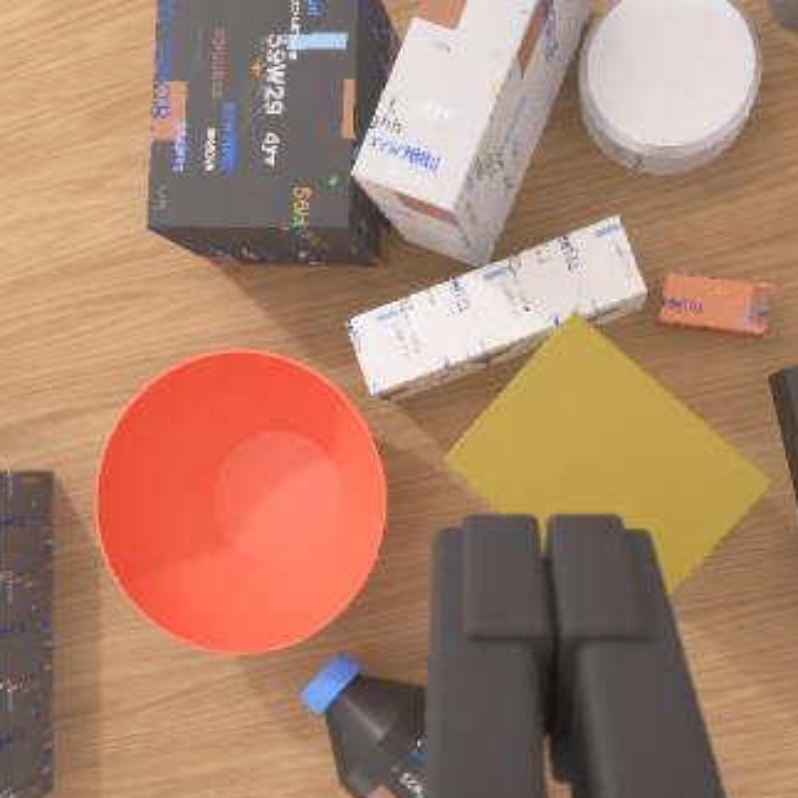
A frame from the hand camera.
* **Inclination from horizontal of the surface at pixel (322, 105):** 0 degrees
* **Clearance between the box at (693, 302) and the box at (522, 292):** 8 millimetres
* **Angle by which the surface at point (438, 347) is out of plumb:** 90 degrees
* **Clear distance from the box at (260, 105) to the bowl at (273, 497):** 53 millimetres
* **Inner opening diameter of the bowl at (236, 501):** 139 millimetres
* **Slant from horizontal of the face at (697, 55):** 0 degrees
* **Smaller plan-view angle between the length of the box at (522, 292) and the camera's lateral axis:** 20 degrees
